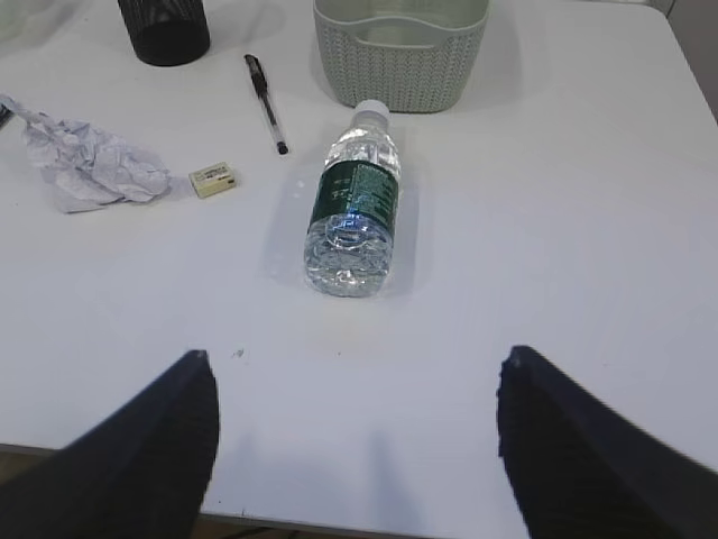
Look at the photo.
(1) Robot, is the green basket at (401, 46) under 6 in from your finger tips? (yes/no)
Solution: no
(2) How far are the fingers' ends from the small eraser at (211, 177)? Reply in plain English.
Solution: Something like 14 in.
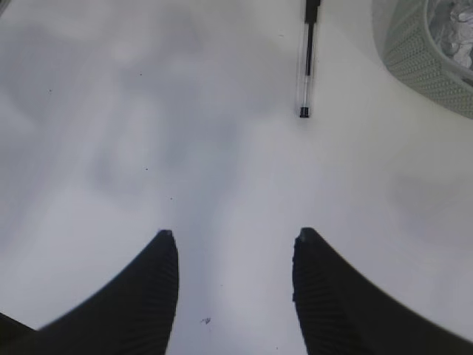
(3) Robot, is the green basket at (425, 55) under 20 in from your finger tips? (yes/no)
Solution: yes
